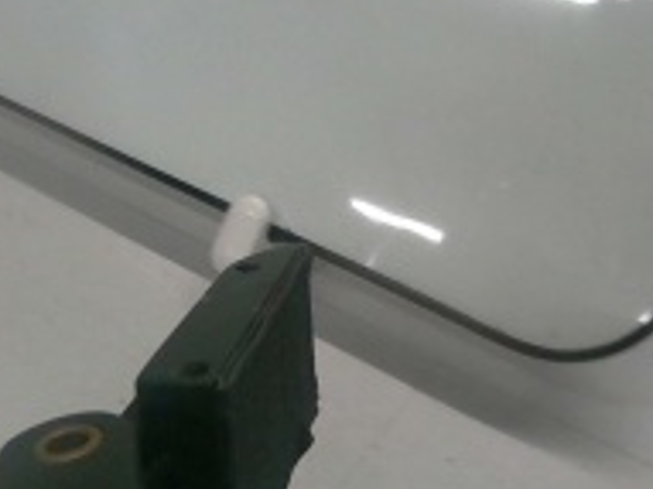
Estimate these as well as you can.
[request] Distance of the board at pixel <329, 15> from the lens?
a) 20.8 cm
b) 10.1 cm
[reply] a
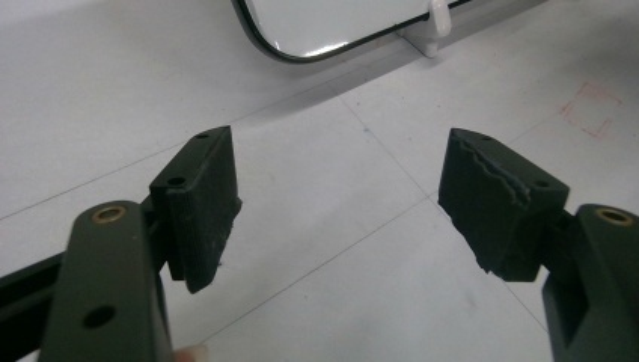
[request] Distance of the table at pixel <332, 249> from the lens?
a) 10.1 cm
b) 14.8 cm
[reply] b
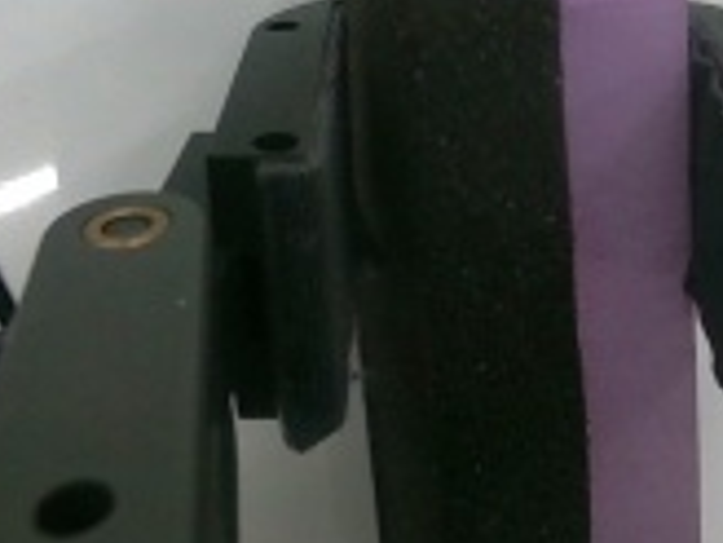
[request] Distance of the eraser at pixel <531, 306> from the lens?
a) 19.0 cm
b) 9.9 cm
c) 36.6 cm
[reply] b
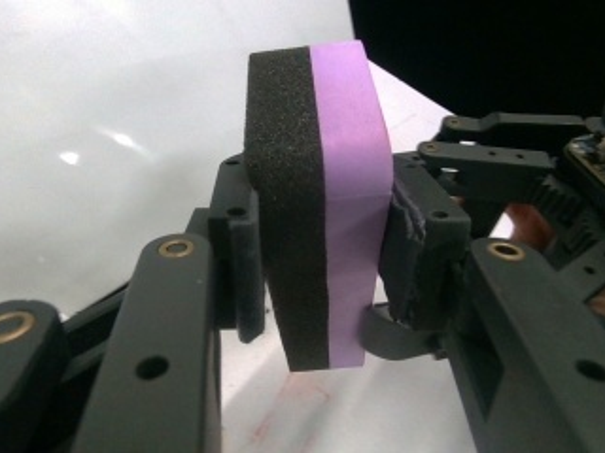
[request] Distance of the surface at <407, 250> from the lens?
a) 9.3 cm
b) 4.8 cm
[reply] a
